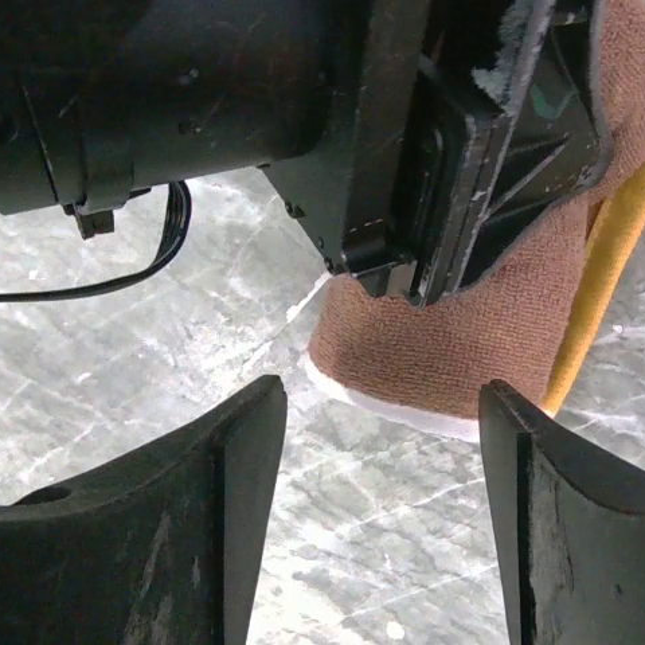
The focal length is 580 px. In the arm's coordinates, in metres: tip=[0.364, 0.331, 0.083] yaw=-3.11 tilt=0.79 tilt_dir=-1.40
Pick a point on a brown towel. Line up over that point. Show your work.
Brown towel: pixel (403, 355)
Spot straight below the gripper: (391, 381)
Gap right in the picture ≈ 0.003 m
Gap up in the picture ≈ 0.007 m
Picture right, in the arm's axes = (cos(yaw), sin(yaw)) = (cos(-3.11), sin(-3.11)) = (-1.000, -0.032)
Picture up, in the arm's axes = (-sin(yaw), cos(yaw)) = (0.032, -1.000)
Move = gap right × picture right + gap up × picture up = 0.003 × (-1.000, -0.032) + 0.007 × (0.032, -1.000) = (-0.003, -0.007) m
New position = tip + move = (0.364, 0.331) + (-0.003, -0.007) = (0.361, 0.324) m
Distance to move = √((-0.003)² + (-0.007)²) = 0.008 m
Already lined up (within 0.02 m)? 0.008 < 0.02, so yes
